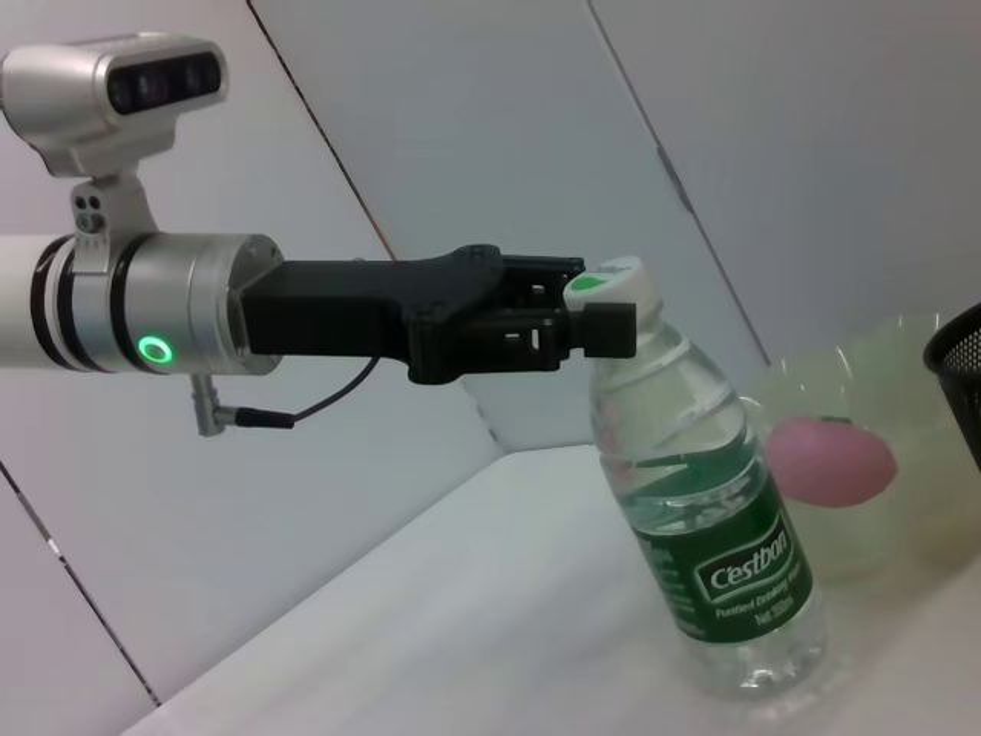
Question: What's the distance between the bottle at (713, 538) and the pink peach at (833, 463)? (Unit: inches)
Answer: 5.2

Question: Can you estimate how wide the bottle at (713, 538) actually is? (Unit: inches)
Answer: 2.4

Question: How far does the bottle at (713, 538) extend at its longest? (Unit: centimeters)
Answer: 18.4

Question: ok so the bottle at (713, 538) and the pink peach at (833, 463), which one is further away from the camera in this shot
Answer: pink peach

